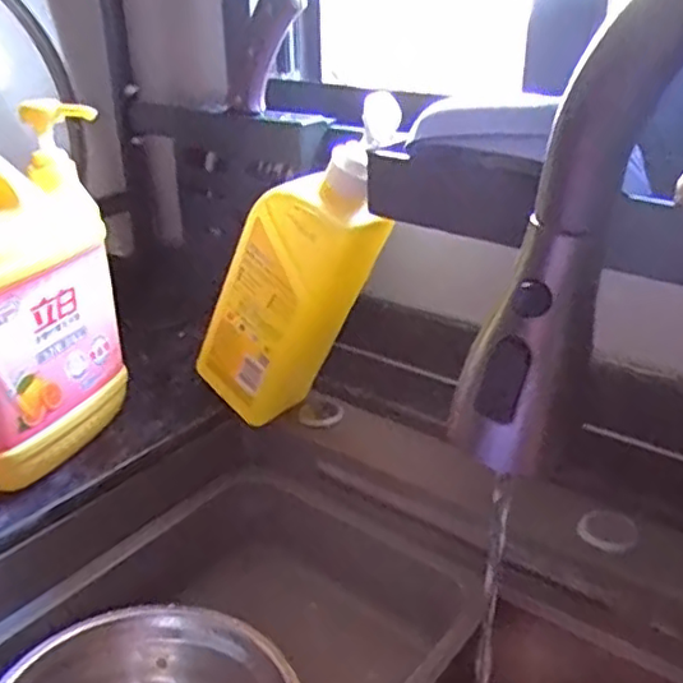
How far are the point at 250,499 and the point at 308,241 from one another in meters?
0.224

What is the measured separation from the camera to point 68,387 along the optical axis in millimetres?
512

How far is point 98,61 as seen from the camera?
2.176 feet

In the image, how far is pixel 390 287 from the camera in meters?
0.648

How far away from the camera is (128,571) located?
1.764 feet

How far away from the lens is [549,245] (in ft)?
0.835

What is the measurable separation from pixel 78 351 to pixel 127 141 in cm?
26.0

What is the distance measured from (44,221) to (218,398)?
19.5 centimetres

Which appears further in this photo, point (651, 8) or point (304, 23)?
point (304, 23)

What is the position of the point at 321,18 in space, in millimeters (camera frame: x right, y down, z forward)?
(-19, -297, 685)

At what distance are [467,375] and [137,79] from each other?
0.534 meters

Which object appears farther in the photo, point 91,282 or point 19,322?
point 91,282

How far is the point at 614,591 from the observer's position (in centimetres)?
46.3

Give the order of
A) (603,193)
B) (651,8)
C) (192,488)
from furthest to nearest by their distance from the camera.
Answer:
(192,488), (603,193), (651,8)

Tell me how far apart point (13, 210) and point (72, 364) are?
114 mm

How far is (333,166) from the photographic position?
467 millimetres

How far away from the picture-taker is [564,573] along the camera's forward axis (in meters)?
0.473

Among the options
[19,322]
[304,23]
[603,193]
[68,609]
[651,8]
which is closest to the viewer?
[651,8]

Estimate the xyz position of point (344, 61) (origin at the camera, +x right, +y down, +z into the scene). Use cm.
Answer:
(0.3, -28.8, 76.7)

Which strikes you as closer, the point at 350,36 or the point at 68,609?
the point at 68,609

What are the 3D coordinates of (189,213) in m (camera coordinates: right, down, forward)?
(-0.140, -0.117, 0.686)

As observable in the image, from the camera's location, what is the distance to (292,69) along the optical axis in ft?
2.258

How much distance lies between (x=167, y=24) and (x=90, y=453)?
0.405 m
